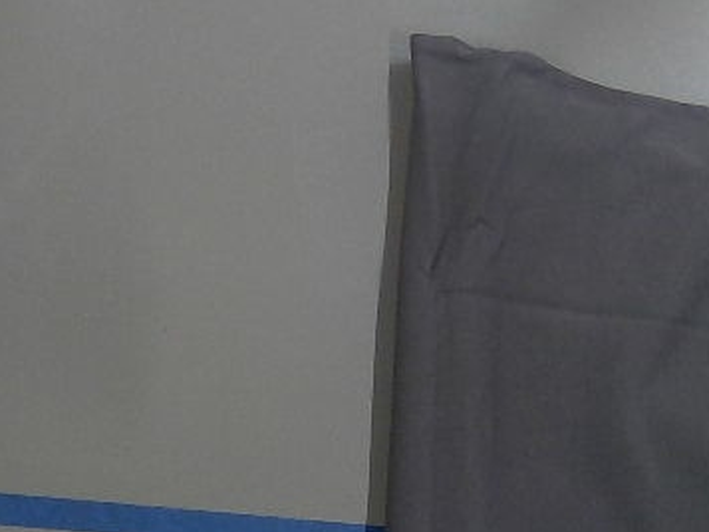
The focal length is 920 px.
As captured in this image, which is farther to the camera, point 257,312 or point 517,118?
point 517,118

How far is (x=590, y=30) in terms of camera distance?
0.409 m

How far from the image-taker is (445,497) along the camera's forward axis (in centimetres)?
32.6

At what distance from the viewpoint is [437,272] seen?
35.4 cm

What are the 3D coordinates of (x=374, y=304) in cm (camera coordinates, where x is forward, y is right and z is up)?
(34.6, 0.7, -1.5)

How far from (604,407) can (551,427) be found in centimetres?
2.4

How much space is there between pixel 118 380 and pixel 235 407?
0.136 feet

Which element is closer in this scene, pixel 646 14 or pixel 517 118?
pixel 517 118

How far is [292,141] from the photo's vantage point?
361 mm

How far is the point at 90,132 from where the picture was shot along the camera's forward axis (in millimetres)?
345

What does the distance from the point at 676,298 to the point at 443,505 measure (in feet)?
0.427

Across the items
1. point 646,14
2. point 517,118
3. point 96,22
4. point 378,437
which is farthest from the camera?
point 646,14

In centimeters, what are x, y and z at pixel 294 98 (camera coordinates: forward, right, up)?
(36.8, -2.4, 6.7)

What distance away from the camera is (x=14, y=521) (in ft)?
0.973

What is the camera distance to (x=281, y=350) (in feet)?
1.092

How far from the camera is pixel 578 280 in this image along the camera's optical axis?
1.202ft

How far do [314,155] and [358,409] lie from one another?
10.1 centimetres

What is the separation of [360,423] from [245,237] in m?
0.081

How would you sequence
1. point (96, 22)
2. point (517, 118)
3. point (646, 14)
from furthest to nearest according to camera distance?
point (646, 14)
point (517, 118)
point (96, 22)

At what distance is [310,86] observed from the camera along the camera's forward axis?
371mm

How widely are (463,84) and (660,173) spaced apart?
9.1cm

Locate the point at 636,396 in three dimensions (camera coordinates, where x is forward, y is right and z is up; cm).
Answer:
(35.5, 10.8, -5.0)
